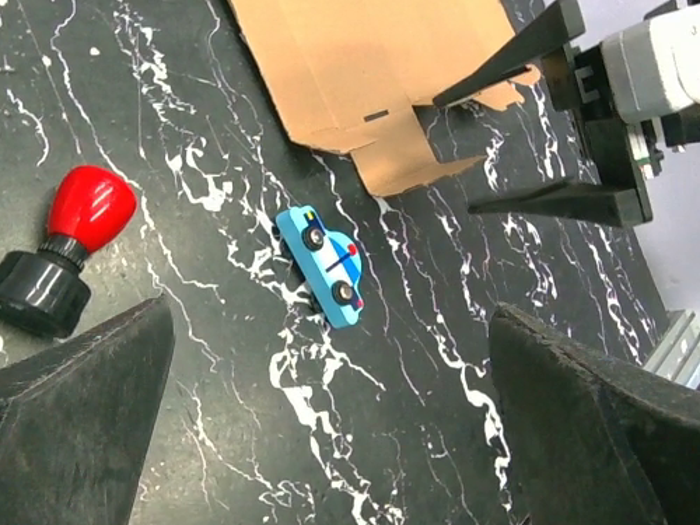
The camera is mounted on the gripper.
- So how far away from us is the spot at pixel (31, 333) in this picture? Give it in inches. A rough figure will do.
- It's roughly 10 inches from the lens.
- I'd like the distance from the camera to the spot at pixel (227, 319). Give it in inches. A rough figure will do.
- That's 12 inches.
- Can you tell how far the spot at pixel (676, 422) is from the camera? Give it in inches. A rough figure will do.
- Estimated at 3 inches.
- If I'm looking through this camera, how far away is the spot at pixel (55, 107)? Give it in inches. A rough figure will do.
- About 11 inches.
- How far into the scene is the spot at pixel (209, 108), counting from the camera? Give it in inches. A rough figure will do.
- I'd estimate 13 inches.
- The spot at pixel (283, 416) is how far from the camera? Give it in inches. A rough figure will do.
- I'd say 13 inches.
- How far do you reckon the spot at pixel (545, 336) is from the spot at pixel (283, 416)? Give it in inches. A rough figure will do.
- Estimated: 9 inches.
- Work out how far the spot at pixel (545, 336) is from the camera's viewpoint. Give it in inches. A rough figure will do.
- Close to 5 inches.
